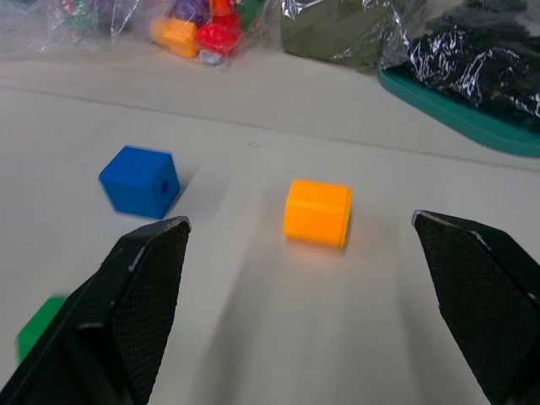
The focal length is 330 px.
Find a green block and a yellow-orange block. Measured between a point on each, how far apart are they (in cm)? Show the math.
Green block: at (29, 335), depth ~ 11.2 cm
Yellow-orange block: at (317, 207), depth ~ 16.3 cm
Gap across the image ~ 11.4 cm
Depth gap = 16.3 - 11.2 = 5.1 cm
Straight-line distance = sqrt(gap across the image**2 + depth gap**2) = sqrt(11.4**2 + 5.1**2) = 12.5 cm
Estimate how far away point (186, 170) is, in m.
0.227
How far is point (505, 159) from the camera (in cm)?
23.4
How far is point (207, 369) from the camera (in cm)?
13.0
